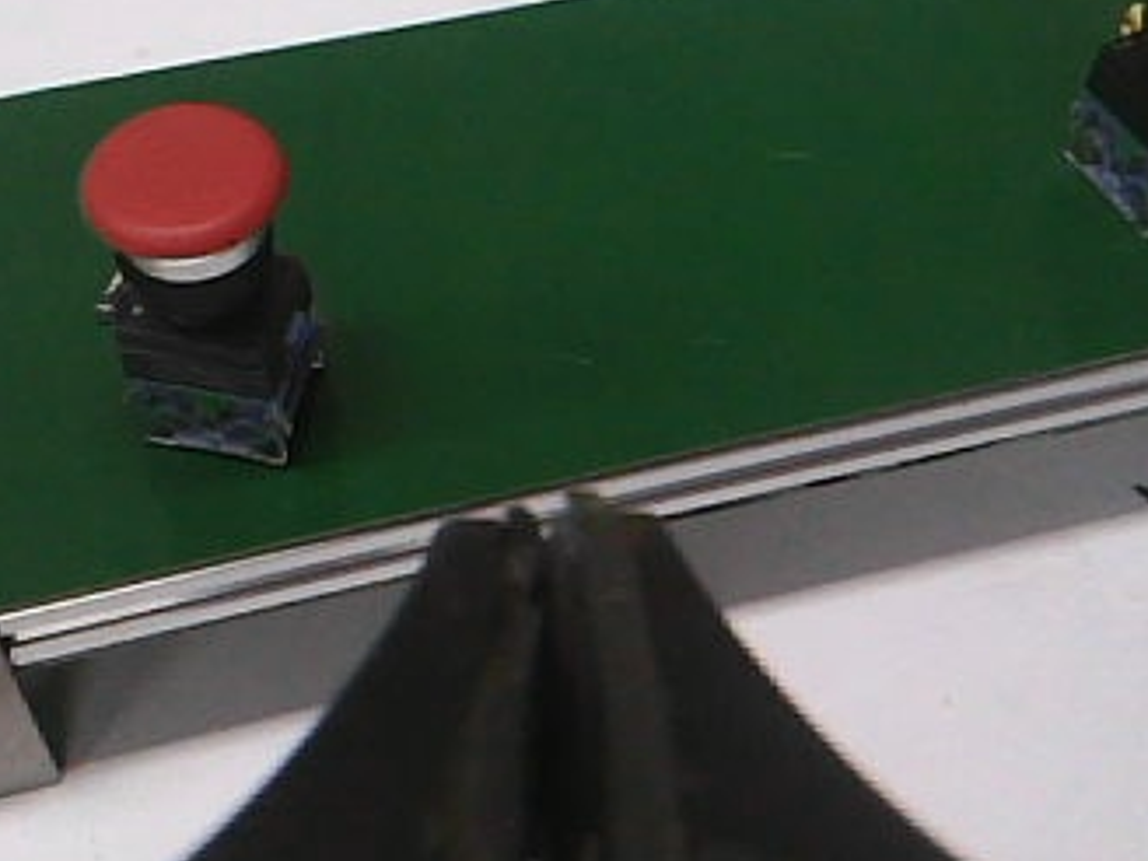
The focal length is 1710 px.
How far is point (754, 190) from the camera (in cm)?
41.5
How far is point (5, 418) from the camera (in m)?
0.373
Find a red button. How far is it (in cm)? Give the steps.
Location: (187, 173)
Opposite edges: (82, 180), (288, 180)
Size in the image = 288 - 82 = 206 px
True size ≈ 3.7 cm
Depth = focal length · true size / size in the image = 1710 · 3.7 / 206 = 30.7 cm
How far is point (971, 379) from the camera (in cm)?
37.8
